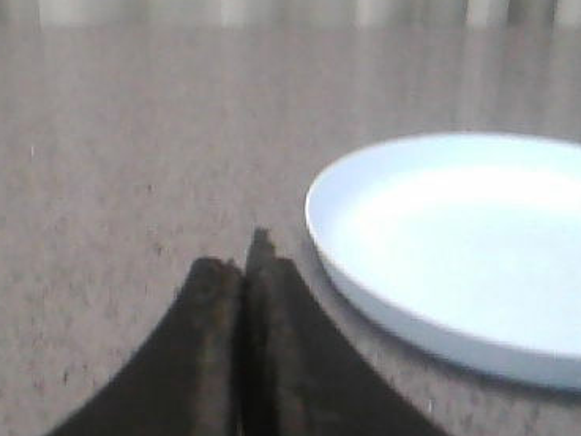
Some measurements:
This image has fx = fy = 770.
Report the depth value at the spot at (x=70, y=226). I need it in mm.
About 351 mm.
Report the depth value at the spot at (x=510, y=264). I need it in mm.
About 330 mm.
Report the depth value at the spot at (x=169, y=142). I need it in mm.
About 444 mm.
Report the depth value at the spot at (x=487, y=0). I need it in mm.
About 720 mm.
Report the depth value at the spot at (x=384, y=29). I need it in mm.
About 716 mm.
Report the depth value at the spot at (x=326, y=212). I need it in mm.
About 341 mm.
